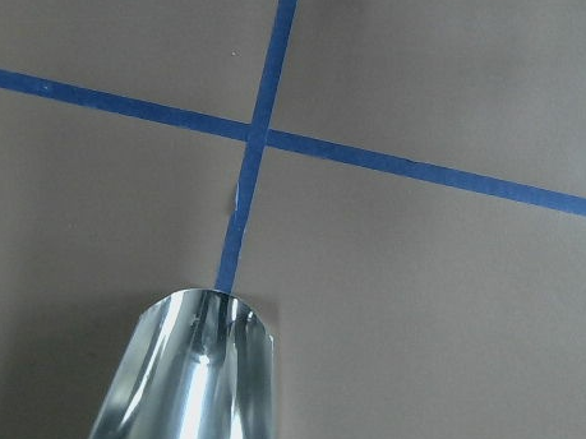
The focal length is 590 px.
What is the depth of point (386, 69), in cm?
33.4
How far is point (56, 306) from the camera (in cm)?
32.4
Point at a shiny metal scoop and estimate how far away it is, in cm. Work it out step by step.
Location: (188, 405)
Endpoints: (112, 382), (271, 382)
Span in pixels = 271 − 112 = 159 px
True span ≈ 8.2 cm
Depth = focal length × true span ÷ span in pixels = 590 × 8.2 ÷ 159 = 30.4 cm
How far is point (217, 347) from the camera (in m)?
0.32
